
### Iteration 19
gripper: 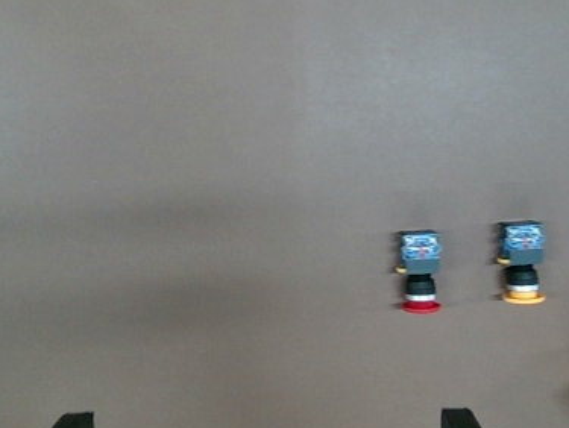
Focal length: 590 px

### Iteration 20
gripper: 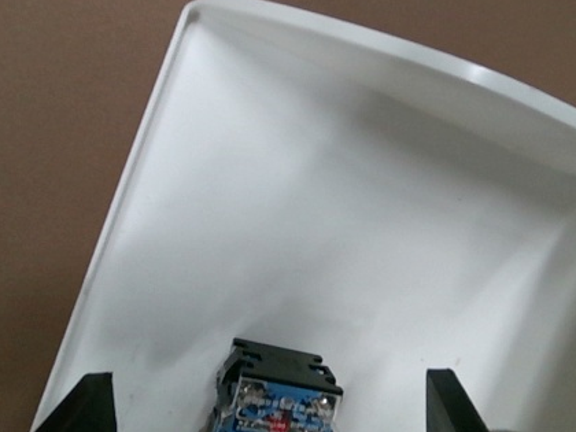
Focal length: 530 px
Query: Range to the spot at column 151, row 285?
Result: 6.8 inches
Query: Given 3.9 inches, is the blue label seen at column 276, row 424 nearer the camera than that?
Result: no
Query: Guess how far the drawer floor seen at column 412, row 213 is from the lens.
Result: 7.4 inches
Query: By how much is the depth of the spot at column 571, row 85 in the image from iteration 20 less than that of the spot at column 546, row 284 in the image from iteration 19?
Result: 11.9 inches
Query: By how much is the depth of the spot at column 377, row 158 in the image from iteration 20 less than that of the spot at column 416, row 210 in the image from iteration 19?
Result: 15.4 inches
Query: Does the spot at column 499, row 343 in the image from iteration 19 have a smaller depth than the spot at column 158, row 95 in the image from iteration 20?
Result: no
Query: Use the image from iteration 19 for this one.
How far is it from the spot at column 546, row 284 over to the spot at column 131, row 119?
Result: 17.3 inches
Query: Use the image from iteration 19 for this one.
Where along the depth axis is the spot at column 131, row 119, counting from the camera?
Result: 22.3 inches
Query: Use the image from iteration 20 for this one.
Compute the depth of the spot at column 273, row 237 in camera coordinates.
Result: 7.1 inches
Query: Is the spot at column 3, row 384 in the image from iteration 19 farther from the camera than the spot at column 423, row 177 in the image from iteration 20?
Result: yes
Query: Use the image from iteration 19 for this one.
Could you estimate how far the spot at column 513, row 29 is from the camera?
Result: 21.4 inches
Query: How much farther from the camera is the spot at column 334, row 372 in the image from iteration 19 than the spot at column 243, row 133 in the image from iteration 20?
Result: 16.7 inches
